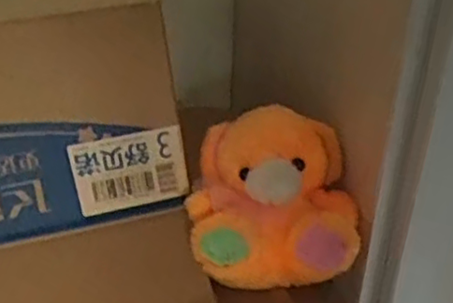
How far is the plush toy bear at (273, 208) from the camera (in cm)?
63.0
